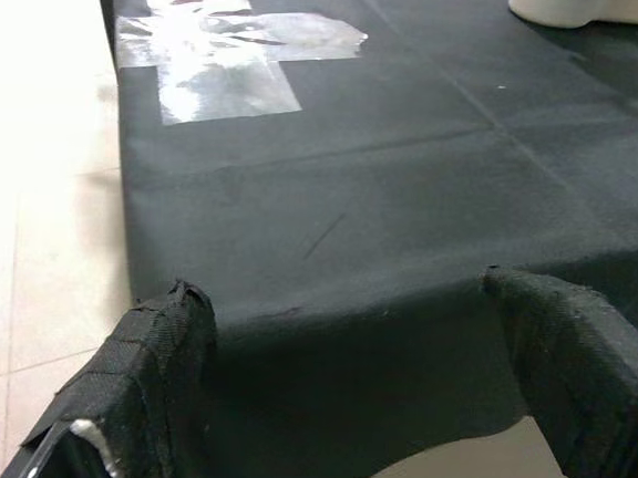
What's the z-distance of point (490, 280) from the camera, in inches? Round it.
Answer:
4in or so.
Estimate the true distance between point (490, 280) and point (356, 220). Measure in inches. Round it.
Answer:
Estimated: 4in.
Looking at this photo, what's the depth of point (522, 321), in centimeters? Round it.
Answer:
It's 9cm away.
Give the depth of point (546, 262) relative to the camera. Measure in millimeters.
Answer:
Its depth is about 197mm.
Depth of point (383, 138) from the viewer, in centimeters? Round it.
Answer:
26cm.
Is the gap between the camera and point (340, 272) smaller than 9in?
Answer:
Yes.
